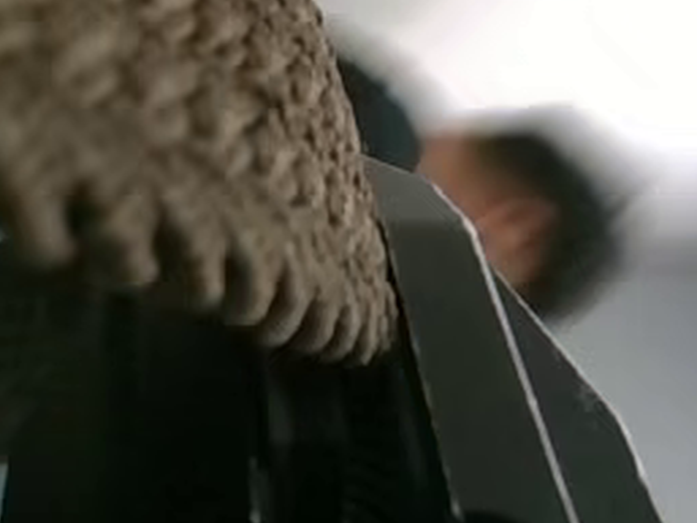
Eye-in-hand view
The estimated depth of the point at (207, 410) from the camera is 6.4 centimetres.
The segment joining the point at (435, 247) and the point at (223, 424) has a length of 2.0 centimetres.
The 3D distance between the point at (318, 494) and the point at (98, 323) comes to 1.8 centimetres.
